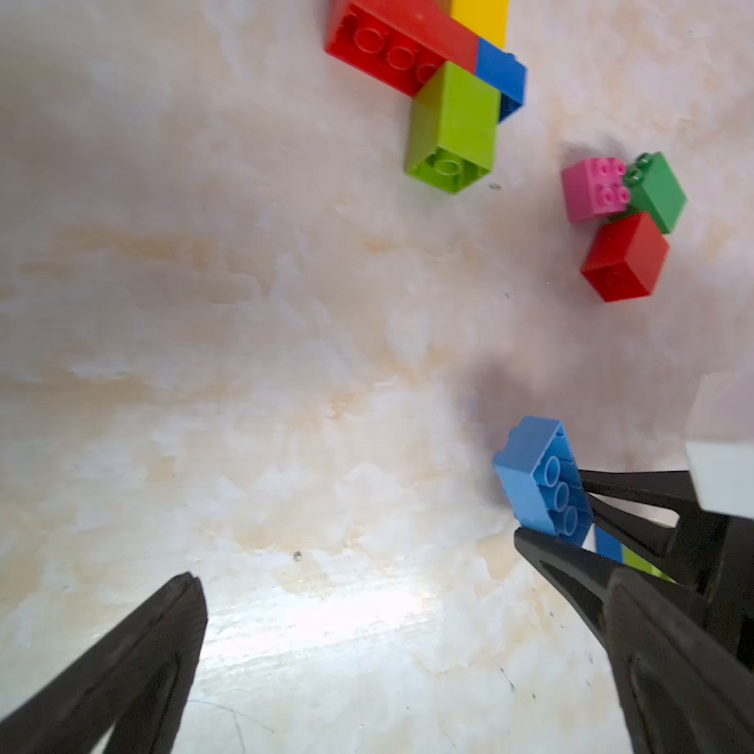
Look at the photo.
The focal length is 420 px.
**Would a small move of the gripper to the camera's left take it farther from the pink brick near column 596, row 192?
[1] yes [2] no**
[1] yes

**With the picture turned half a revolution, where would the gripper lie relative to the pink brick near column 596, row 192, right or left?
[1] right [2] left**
[1] right

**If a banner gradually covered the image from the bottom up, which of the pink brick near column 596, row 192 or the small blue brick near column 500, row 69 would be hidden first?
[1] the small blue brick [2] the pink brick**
[2] the pink brick

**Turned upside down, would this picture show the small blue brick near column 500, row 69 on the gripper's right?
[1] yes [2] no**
[2] no

